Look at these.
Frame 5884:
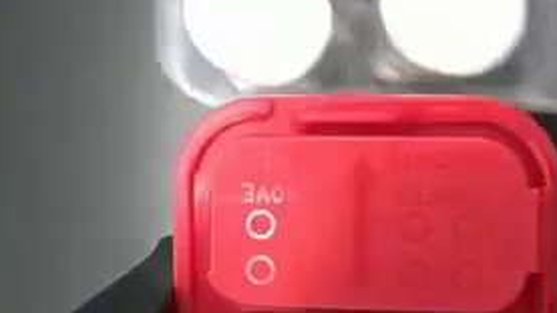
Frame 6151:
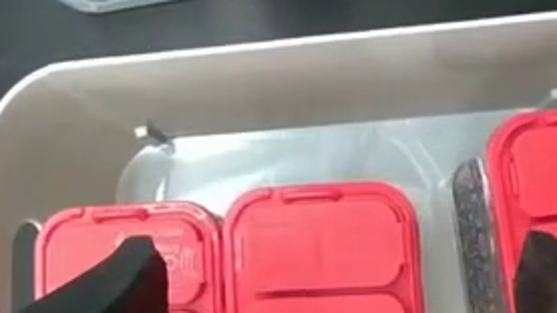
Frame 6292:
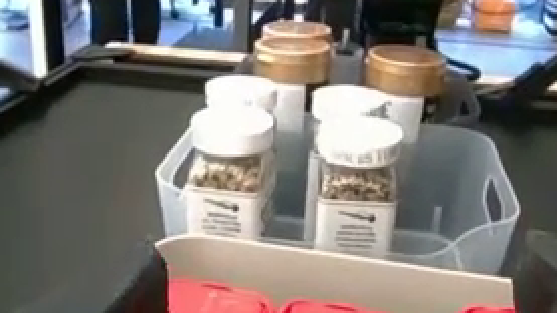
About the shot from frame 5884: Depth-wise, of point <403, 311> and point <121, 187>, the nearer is point <403, 311>.
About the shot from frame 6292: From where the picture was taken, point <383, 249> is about 13.8 inches away.
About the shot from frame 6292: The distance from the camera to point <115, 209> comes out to 18.2 inches.
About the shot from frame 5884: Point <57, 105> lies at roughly 13.6 inches from the camera.
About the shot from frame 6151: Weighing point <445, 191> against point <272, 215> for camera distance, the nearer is point <272, 215>.
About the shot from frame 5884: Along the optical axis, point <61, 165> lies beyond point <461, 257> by 10.7 inches.
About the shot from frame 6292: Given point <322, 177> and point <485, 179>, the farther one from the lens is point <485, 179>.
